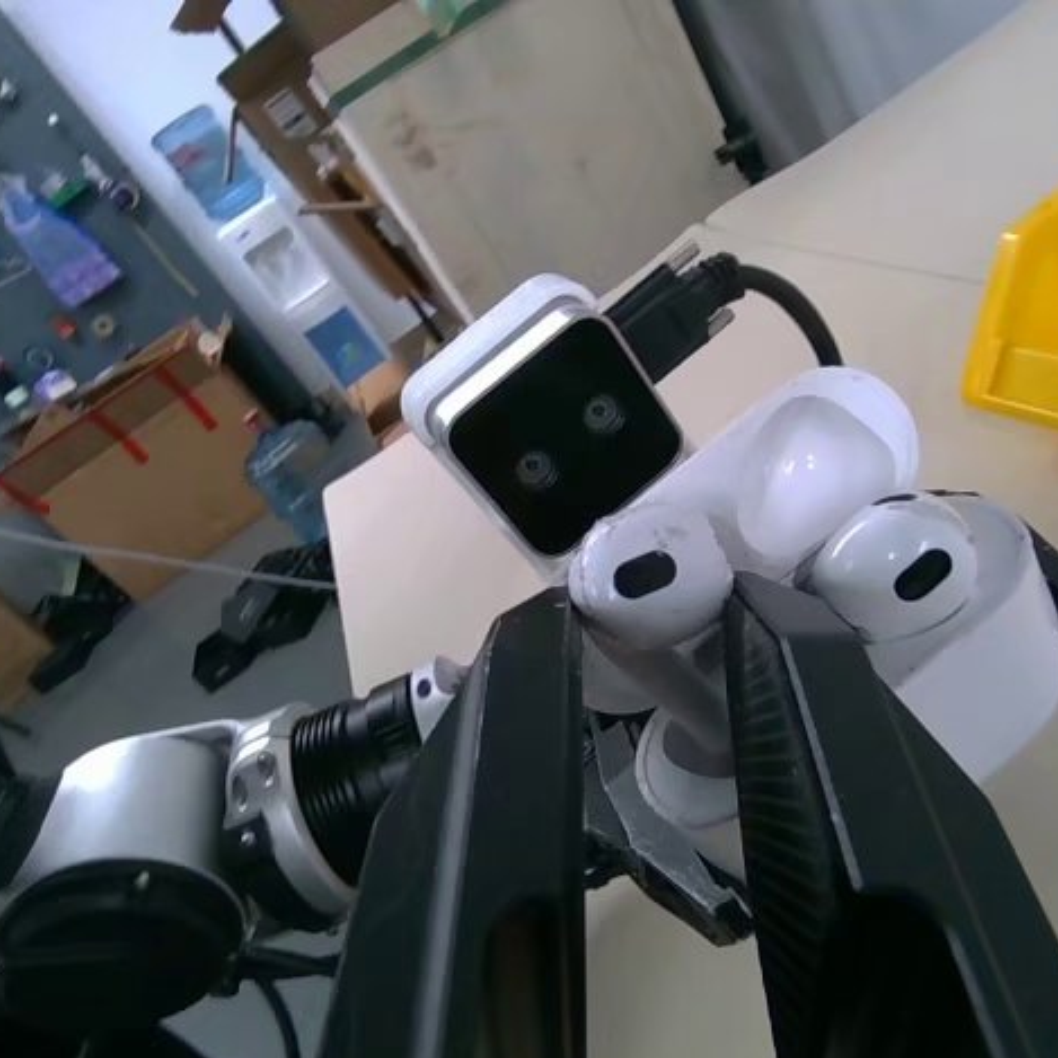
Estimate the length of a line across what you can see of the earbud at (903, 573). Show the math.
True size ≈ 1.9 cm
Edges: (849, 519), (947, 616)
Size in pixels = √((947 - 849)² + (616 - 519)²) = 138 px
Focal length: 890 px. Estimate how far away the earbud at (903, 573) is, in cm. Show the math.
Distance from the camera = focal length × true size / size in pixels = 890 × 1.9 / 138 = 12.3 cm
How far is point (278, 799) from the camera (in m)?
0.260
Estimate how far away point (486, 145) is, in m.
0.977
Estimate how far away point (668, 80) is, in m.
1.022
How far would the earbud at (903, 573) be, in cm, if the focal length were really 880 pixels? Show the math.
Distance from the camera = focal length × true size / size in pixels = 880 × 1.9 / 138 = 12.1 cm
